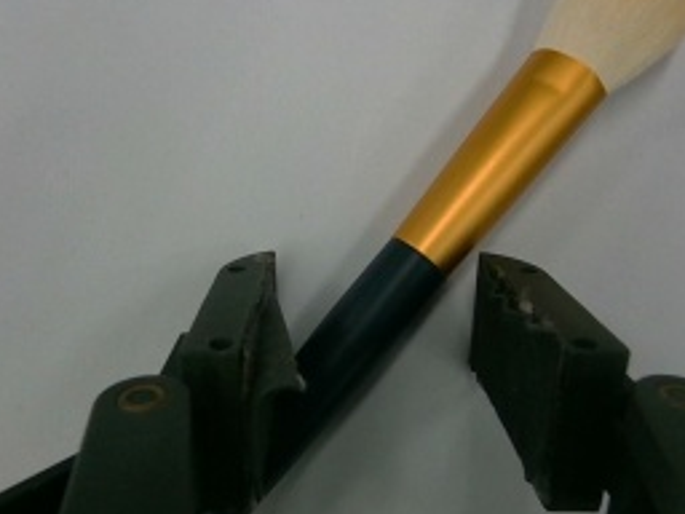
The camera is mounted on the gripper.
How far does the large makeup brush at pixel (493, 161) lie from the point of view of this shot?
10.9 cm.
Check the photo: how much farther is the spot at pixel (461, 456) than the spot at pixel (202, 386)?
4.6 cm.
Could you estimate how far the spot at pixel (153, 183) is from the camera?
11.9 cm.
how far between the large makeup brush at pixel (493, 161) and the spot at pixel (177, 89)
6.6 cm.
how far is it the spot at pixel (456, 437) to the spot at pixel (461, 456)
0.4 cm.
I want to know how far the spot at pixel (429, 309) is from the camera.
11.8 cm.
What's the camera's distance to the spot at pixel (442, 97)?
12.2 cm.
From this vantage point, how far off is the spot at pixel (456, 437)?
11.6 cm.
